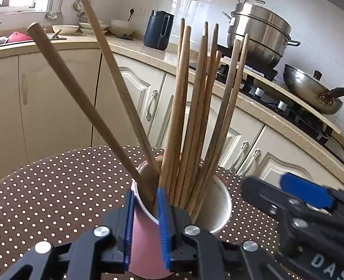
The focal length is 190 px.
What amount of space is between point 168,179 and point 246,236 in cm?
19.3

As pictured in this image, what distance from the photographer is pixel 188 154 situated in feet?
0.518

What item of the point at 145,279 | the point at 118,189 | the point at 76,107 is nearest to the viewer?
the point at 145,279

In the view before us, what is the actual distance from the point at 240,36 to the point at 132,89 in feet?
1.779

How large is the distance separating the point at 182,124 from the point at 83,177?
0.592 ft

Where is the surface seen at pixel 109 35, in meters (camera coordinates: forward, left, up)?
(1.213, 0.439, 0.785)

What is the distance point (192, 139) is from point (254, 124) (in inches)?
19.88

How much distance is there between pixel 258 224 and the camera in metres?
0.279

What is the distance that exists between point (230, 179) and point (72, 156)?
29.3 cm

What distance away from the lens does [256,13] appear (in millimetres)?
608

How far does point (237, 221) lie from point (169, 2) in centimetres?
145.9

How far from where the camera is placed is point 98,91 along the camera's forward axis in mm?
981

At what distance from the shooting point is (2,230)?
135mm

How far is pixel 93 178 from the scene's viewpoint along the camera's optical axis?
0.844 ft

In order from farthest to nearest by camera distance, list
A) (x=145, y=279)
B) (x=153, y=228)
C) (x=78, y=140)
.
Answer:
(x=78, y=140) → (x=145, y=279) → (x=153, y=228)

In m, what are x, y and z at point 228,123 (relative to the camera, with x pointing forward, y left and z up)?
(0.164, -0.050, 0.014)

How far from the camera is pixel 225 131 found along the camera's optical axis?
0.165 metres

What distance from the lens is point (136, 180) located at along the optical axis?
0.127 meters

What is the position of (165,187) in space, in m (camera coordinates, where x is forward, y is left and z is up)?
(0.153, 0.004, -0.039)

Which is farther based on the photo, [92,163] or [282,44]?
[282,44]

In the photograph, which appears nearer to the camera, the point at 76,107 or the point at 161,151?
the point at 161,151

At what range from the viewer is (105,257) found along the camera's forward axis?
0.064 m

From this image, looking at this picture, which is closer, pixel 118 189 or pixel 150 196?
pixel 150 196
